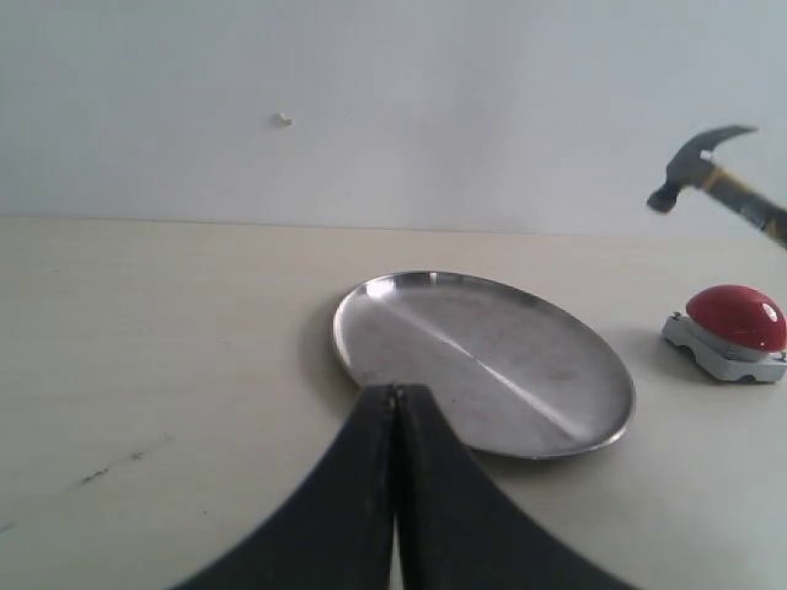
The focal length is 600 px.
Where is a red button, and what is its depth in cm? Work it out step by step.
Position in the image: (733, 312)
Opposite edges: (730, 340), (750, 287)
Span in the image = sqrt((750 - 730)**2 + (340 - 287)**2) = 57 px
Real span ~ 5.6 cm
Depth = focal length * real span / span in the image = 600 * 5.6 / 57 = 58.9 cm
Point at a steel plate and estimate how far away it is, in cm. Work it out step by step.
Position in the image: (525, 381)
Opposite edges: (349, 294), (622, 431)
Span in the image = sqrt((622 - 349)**2 + (431 - 294)**2) = 305 px
Real span ~ 26.0 cm
Depth = focal length * real span / span in the image = 600 * 26.0 / 305 = 51.1 cm
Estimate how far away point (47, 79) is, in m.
0.557
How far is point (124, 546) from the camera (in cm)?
31.6
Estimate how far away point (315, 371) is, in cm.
47.4
